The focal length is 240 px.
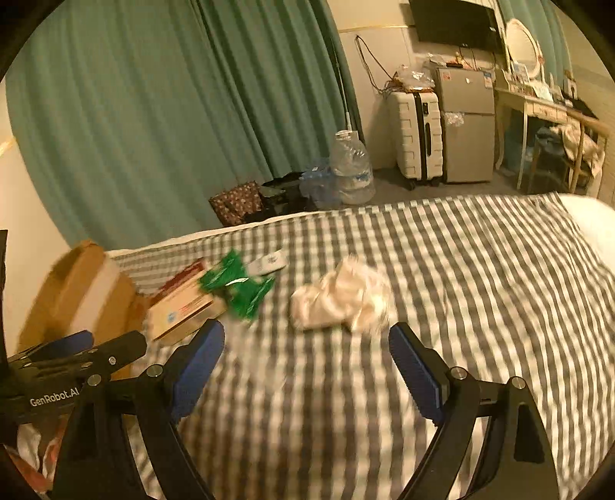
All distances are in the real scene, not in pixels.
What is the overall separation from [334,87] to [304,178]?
2.575ft

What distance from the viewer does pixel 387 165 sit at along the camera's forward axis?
1.715 meters

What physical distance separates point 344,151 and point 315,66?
817 millimetres

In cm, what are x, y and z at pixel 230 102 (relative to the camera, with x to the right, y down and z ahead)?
(-61.0, -122.0, 149.6)

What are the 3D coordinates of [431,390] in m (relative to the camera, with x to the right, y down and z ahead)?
(0.043, 0.046, 0.065)

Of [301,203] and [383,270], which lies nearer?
[383,270]

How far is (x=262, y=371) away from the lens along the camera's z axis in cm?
20.9

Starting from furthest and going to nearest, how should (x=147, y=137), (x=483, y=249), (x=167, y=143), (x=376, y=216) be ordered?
(x=167, y=143) > (x=147, y=137) > (x=376, y=216) > (x=483, y=249)

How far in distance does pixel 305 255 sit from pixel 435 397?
245mm

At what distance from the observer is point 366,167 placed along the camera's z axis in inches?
51.65

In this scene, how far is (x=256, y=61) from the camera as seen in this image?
52.08 inches

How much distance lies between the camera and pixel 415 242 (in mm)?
263

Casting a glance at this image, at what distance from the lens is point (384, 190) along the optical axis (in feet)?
4.864

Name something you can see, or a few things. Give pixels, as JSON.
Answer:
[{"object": "crumpled clear plastic bag", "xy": [340, 298]}]

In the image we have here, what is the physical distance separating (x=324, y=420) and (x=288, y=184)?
77.48 inches

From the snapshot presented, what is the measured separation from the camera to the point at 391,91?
1179 millimetres

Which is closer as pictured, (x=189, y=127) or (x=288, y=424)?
(x=288, y=424)

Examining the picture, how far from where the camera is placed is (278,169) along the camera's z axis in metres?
1.956
